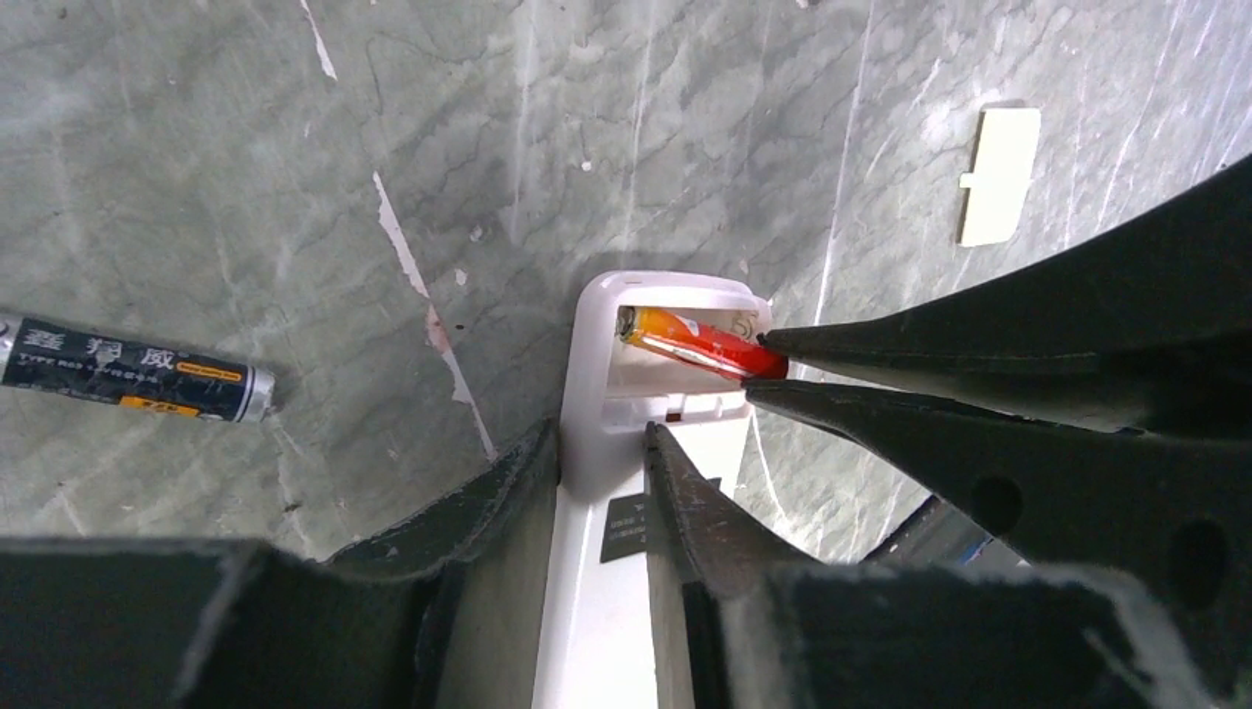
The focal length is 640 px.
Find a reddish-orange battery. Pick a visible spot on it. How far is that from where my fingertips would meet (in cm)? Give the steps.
Where the fingertips would meet: at (598, 433), depth: about 14.9 cm
Reddish-orange battery: at (659, 331), depth: about 14.7 cm
Ahead = object depth - fingertip depth = 14.7 - 14.9 = -0.2 cm
Right of the fingertips: about 1.4 cm
Down from the fingertips: about -2.4 cm
Total distance = sqrt(ahead^2 + right^2 + down^2) = sqrt((-0.2)^2 + 1.4^2 + (-2.4)^2) = 2.8 cm
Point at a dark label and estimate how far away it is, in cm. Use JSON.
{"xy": [71, 362], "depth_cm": 8.9}
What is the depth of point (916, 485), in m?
0.29
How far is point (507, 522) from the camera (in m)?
0.09
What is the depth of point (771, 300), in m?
0.19
